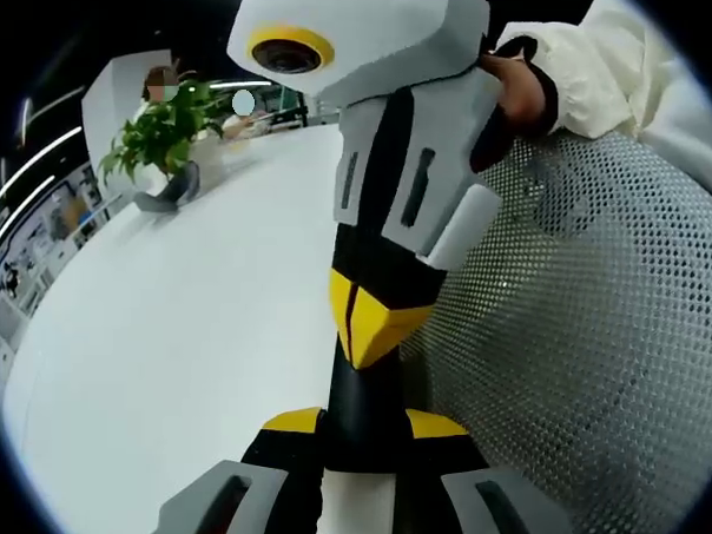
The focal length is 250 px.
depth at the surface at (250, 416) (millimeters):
117
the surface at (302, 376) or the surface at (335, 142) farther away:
surface at (335, 142)
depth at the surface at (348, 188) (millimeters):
107
